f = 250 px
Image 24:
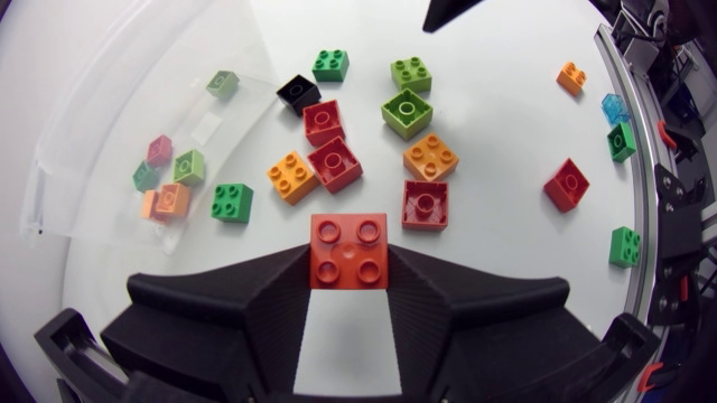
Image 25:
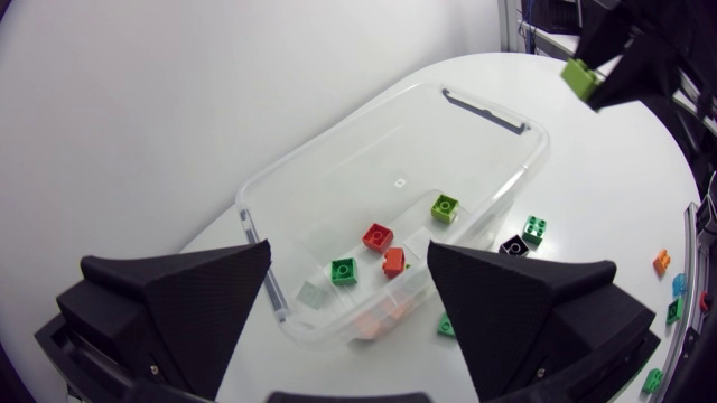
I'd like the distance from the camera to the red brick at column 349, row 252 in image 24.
100 mm
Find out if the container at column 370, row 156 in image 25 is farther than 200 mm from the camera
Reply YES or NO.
YES
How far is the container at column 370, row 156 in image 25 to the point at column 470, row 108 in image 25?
140 mm
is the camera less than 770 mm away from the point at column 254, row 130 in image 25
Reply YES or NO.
YES
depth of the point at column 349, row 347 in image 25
268 mm
